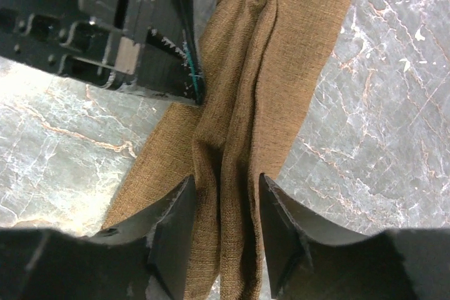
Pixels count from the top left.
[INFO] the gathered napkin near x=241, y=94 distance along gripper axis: 5.3 centimeters
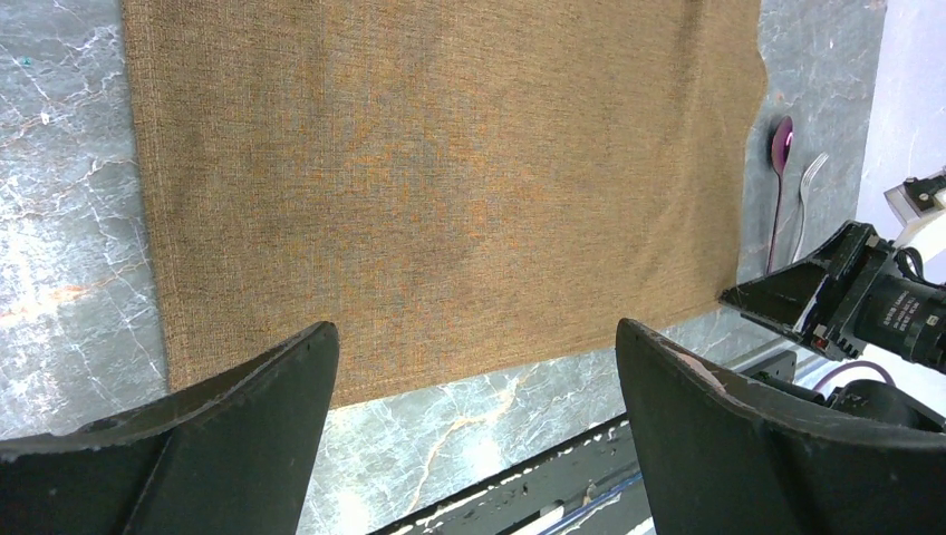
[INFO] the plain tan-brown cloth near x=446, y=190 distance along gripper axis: 12.6 centimeters
